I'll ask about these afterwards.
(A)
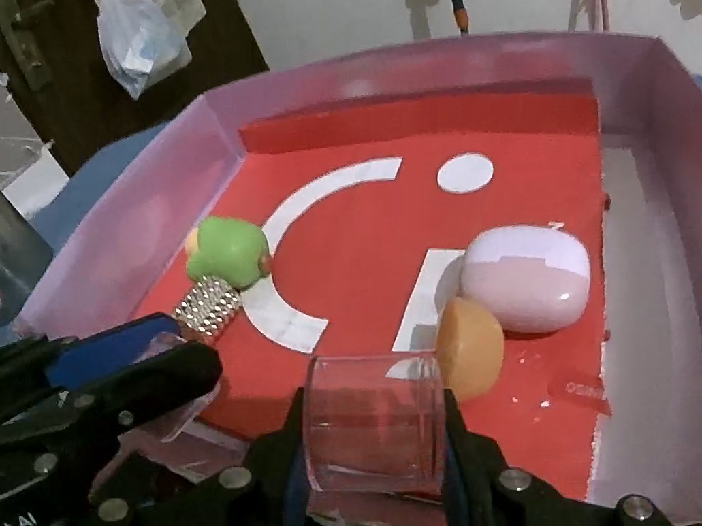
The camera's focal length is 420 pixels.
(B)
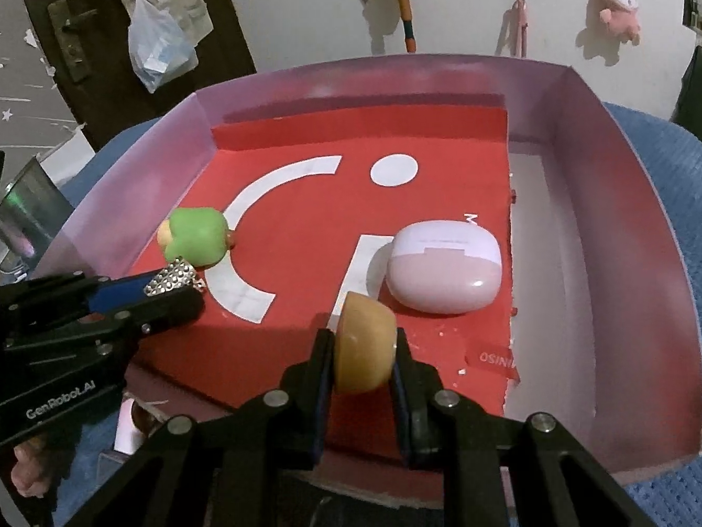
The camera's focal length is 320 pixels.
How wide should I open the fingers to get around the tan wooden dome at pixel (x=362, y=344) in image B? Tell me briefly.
0.8 inches, roughly.
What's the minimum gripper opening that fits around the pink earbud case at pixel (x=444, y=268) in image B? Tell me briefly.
About 2.0 inches.
